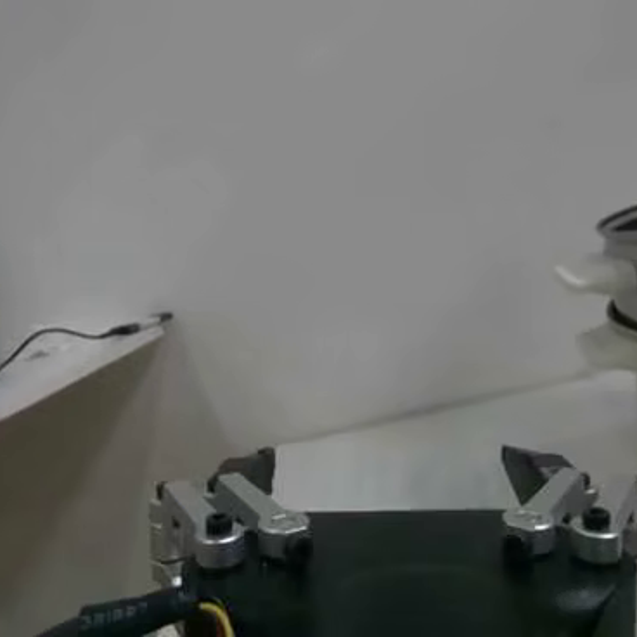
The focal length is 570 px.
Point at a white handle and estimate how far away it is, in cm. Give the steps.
Position in the image: (603, 276)
Edge pixels: (556, 275), (636, 275)
Apparent size = 636 - 556 = 80 px
Actual size ~ 5.9 cm
Distance = focal length * actual size / apparent size = 570 * 5.9 / 80 = 42.0 cm
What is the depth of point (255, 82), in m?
0.718
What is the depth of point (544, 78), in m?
0.680
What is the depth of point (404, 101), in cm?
70.3
